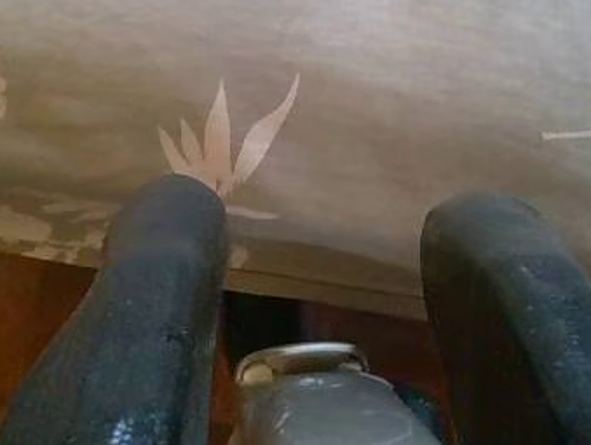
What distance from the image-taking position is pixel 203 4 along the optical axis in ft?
0.790

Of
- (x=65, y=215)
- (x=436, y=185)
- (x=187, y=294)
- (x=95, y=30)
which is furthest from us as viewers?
(x=65, y=215)

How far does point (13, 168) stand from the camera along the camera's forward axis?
0.879 ft

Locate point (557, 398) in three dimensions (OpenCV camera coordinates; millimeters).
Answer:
(23, 16, 64)

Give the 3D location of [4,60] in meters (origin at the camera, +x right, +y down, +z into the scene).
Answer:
(-0.103, -0.057, 0.239)

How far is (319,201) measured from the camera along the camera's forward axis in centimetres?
27.1

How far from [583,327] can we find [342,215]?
0.208m

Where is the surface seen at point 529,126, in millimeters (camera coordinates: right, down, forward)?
(86, -36, 261)

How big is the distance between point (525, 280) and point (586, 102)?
213mm

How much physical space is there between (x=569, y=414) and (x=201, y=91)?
0.204 metres

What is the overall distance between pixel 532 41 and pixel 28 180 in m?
0.202

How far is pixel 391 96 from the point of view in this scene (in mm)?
254

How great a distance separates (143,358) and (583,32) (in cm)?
24.7

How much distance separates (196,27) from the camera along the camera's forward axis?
24.2cm

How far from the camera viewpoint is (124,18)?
238 millimetres

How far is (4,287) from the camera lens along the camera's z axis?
2.139 feet

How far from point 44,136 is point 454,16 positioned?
15.7 cm

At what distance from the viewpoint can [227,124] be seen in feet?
0.831

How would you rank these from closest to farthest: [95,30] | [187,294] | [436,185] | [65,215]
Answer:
[187,294], [95,30], [436,185], [65,215]

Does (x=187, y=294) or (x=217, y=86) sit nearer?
(x=187, y=294)

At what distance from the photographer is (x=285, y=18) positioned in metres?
0.245

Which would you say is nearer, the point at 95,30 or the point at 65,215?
the point at 95,30
